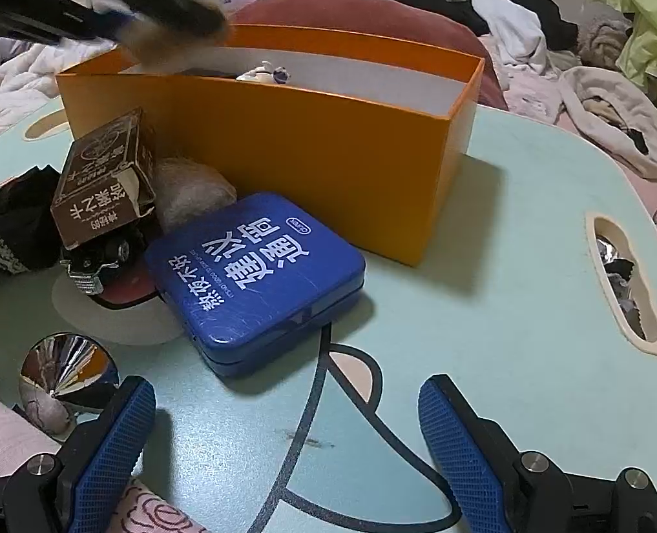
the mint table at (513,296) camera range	156 millimeters.
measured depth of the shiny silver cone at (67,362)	105 millimeters.
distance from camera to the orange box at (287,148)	154 millimeters.
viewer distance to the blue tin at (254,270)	131 millimeters.
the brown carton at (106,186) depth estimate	126 millimeters.
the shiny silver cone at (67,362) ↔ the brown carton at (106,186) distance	64 millimeters.
